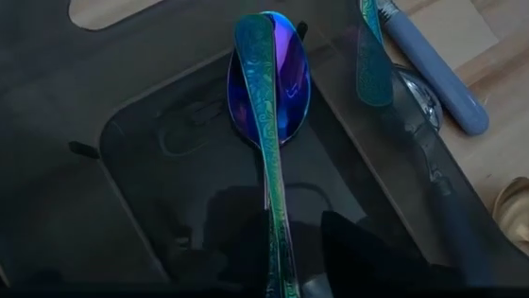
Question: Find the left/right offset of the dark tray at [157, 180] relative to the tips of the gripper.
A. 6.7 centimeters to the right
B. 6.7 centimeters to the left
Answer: B

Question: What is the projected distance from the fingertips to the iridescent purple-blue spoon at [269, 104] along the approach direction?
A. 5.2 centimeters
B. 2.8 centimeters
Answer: B

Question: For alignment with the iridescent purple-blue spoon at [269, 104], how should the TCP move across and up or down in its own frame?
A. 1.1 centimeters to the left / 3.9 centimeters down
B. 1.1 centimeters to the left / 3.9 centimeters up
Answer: B

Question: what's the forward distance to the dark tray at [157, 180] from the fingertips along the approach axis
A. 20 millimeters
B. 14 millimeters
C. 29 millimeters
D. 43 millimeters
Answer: D

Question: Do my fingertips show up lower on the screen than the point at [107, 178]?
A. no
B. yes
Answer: B

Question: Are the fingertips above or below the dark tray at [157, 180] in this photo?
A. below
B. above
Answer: A

